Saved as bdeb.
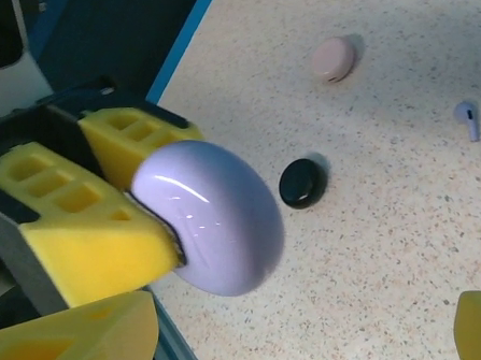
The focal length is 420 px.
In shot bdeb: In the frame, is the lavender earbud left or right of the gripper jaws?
right
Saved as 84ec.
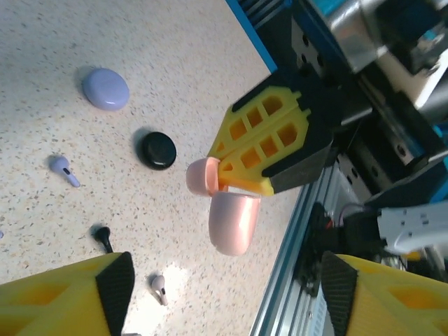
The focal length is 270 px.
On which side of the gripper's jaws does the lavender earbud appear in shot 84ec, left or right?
left
